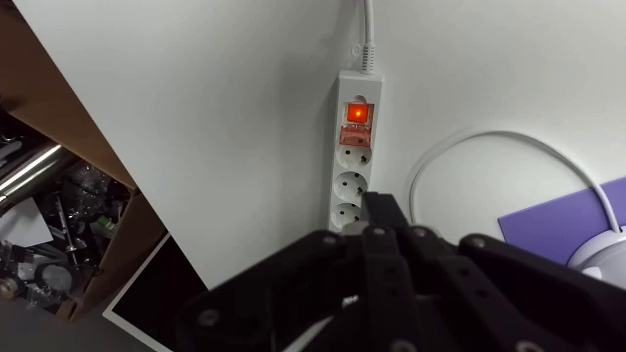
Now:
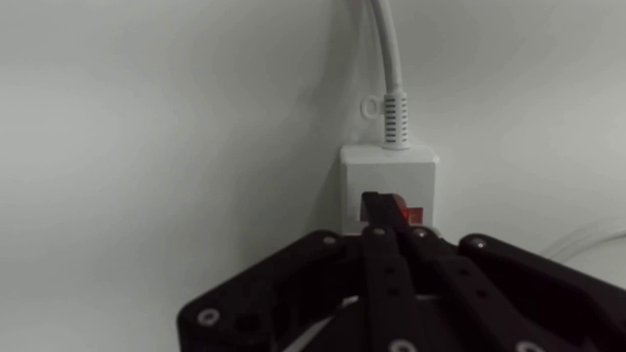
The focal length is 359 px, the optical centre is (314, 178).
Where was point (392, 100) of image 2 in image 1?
[366, 48]
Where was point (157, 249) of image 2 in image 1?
[234, 119]
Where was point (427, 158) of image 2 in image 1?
[379, 79]
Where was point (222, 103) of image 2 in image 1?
[278, 40]
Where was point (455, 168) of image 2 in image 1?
[399, 88]
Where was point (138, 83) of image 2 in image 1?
[234, 25]
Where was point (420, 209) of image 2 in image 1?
[373, 104]
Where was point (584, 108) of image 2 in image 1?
[469, 60]
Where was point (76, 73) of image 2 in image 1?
[201, 16]
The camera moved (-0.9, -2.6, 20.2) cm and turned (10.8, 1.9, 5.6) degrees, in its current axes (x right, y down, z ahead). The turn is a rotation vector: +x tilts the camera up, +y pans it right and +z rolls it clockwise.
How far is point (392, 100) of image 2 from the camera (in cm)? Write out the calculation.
Same point in image 1: (366, 48)
Lens distortion: small
With the camera's turn undone = (366, 48) rotated by (-10.8, -1.9, -5.6) degrees = (343, 117)
Disparity in x = 343 − 392 = -49 px
Pixels from centre = 343 − 314 = 29 px
Depth = (focal length × move right − pixels from centre × move ahead) ÷ disparity = (359 × (-0.9) − 29 × 20.2) ÷ (-49) = (-323.1 − 585.8) ÷ (-49) = -908.9 ÷ (-49) = 18.5 cm
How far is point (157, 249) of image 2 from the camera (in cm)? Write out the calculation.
Same point in image 1: (234, 119)
Lens distortion: small
With the camera's turn undone = (234, 119) rotated by (-10.8, -1.9, -5.6) degrees = (220, 196)
Disparity in x = 220 − 157 = 63 px
Pixels from centre = 220 − 314 = -94 px
Depth = (focal length × move right − pixels from centre × move ahead) ÷ disparity = (359 × (-0.9) − (-94) × 20.2) ÷ 63 = (-323.1 − (-1898.8)) ÷ 63 = 1575.7 ÷ 63 = 25.0 cm
